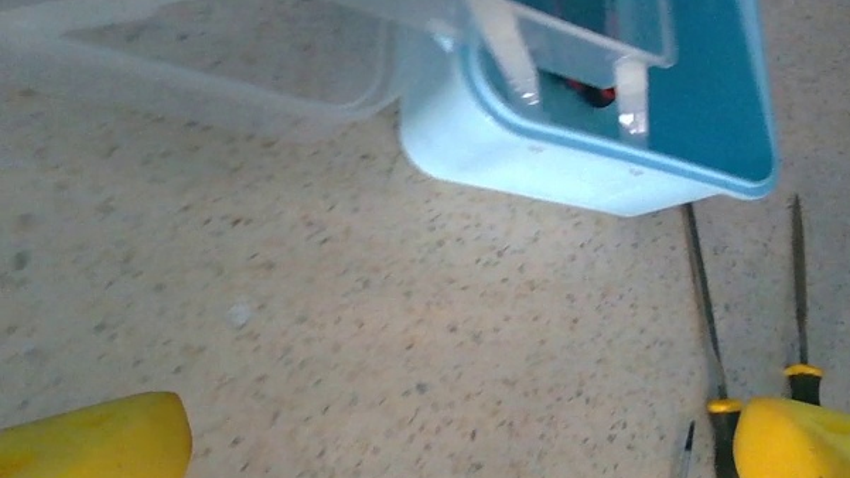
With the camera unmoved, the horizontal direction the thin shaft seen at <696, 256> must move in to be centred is left.
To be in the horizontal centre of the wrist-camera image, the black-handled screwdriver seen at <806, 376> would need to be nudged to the left.
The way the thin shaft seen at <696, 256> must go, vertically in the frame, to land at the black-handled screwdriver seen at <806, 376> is down.
